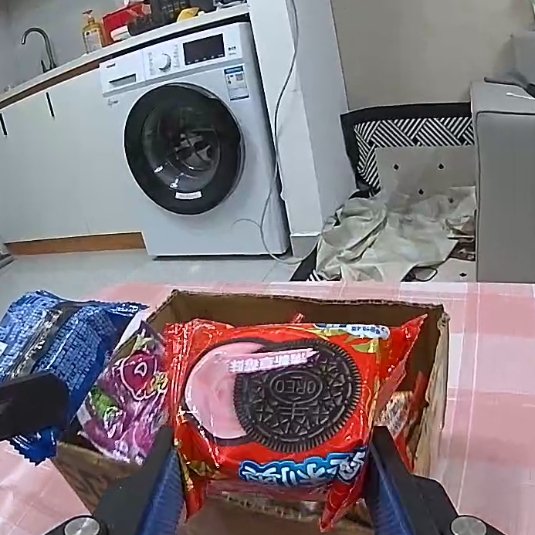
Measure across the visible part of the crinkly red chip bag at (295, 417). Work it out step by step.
True span ~ 4.5 cm
Edges: (294, 324), (296, 499)
Span in pixels = sqrt((296 - 294)**2 + (499 - 324)**2) = 175 px
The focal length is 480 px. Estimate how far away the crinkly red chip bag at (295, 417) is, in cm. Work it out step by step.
Depth = focal length * true span / span in pixels = 480 * 4.5 / 175 = 12.3 cm
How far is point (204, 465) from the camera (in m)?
0.110
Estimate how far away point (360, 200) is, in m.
2.102
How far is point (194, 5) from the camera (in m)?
1.696
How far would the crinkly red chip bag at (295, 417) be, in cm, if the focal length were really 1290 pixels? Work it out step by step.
Depth = focal length * true span / span in pixels = 1290 * 4.5 / 175 = 33.2 cm
